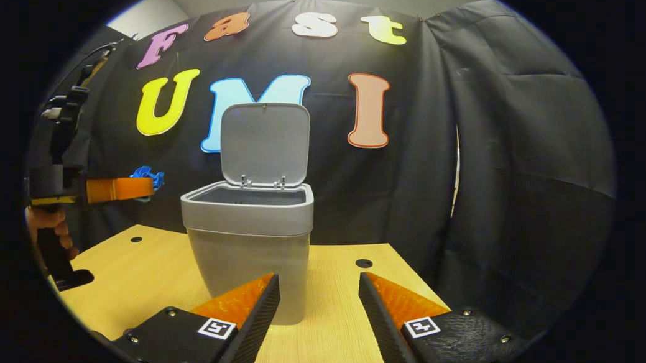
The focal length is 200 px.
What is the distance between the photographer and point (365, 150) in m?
0.65

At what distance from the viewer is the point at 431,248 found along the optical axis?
68.9 centimetres

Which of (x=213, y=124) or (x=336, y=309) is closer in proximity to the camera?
(x=336, y=309)

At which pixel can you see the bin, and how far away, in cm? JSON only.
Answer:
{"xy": [245, 248], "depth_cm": 24.4}

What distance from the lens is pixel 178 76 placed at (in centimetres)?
50.6

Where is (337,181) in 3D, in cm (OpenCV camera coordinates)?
(4.7, 0.1, 65.1)

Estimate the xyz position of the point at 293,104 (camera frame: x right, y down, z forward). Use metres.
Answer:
(-0.059, -0.176, 0.370)

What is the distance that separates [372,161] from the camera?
0.67m

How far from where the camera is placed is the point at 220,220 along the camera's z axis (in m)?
0.23

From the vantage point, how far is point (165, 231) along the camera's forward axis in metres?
0.60

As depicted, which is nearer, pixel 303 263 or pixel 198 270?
pixel 303 263

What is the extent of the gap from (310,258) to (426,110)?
72.8cm

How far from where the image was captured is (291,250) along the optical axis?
0.25 m

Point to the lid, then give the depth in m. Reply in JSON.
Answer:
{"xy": [264, 142], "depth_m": 0.386}

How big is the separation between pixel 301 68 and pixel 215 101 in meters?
0.31

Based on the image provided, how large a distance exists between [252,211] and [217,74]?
24.75 inches

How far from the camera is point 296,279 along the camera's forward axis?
0.27m

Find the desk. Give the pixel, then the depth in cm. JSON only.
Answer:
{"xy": [329, 335], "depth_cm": 25.8}

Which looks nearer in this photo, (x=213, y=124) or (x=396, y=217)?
(x=213, y=124)

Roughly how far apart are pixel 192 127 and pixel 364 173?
62.3cm
